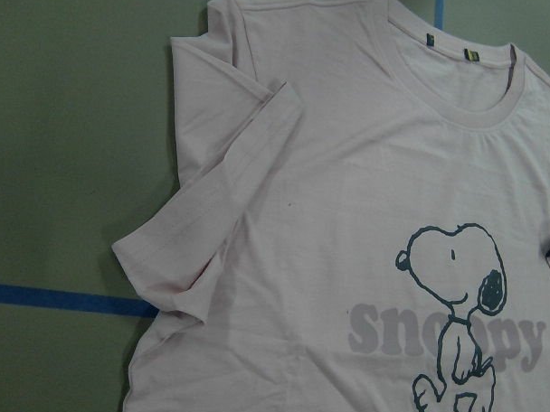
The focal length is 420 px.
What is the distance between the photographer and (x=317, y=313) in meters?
0.30

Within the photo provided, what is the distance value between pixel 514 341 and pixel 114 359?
332 millimetres

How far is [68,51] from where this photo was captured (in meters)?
0.27

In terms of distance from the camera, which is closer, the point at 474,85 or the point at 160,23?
the point at 160,23

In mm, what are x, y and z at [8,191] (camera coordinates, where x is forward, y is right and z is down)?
(242, -152, -9)

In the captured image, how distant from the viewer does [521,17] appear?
1.491 ft

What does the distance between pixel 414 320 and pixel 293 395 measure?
11.6 centimetres

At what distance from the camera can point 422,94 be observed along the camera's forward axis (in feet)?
1.24

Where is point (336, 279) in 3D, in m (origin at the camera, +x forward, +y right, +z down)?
(0.312, 0.045, 0.055)

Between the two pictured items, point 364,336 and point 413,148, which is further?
point 413,148

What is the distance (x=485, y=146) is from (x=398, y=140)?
10.2 cm

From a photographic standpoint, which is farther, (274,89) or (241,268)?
(274,89)

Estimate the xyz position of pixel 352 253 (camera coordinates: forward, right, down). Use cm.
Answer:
(32.1, 5.9, 3.6)

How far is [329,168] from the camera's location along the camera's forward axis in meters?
0.33

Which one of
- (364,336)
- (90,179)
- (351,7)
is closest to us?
(90,179)

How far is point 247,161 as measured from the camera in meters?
0.30

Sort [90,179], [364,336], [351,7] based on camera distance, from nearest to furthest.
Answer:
[90,179], [364,336], [351,7]

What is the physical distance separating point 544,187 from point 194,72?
0.36m

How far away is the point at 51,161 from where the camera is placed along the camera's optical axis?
253 mm

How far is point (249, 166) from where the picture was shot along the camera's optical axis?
11.82 inches

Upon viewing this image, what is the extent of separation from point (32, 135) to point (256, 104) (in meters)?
0.15

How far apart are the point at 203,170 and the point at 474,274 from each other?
0.25 m

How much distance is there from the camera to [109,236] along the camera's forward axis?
0.26 meters
